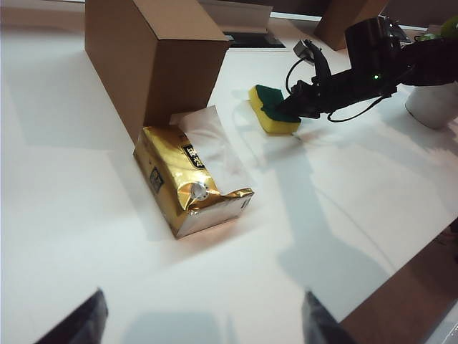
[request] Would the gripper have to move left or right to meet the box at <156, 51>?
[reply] left
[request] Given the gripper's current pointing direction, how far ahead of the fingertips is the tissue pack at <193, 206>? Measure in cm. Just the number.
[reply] 23.1
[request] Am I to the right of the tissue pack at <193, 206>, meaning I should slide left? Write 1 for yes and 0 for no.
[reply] 1
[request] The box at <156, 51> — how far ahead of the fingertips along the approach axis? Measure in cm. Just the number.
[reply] 29.0
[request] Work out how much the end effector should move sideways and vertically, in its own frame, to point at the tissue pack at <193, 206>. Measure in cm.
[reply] 3.9 to the left and 12.7 down
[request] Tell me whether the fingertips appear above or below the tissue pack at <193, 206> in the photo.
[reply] below
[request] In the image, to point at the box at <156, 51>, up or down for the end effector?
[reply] up
